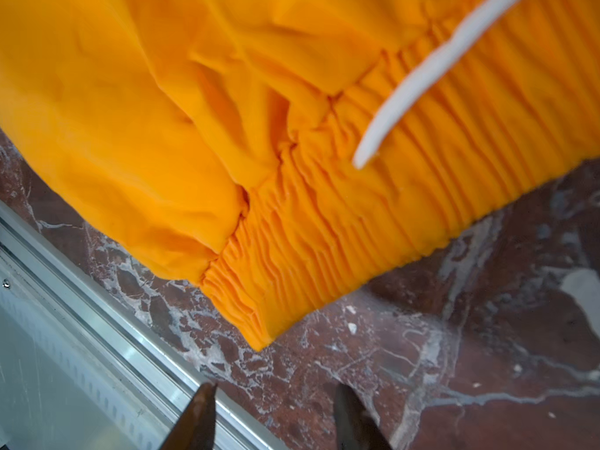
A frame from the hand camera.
Left or right of the gripper: the waistband located at (362, 216)? Reply in plain English.
Answer:
My answer: right.
How far off is the white drawstring located at (430, 65) from whoever took this picture? Reply in plain English.
Answer:
Looks like 66 mm.
Does the end effector need a leftward or rightward shift to align with the white drawstring located at (430, 65)? Reply in plain English.
Answer:
The answer is right.
Distance the end effector must still advance to draw level with the waistband located at (362, 216)? Reply in plain English.
Answer:
9 mm more.
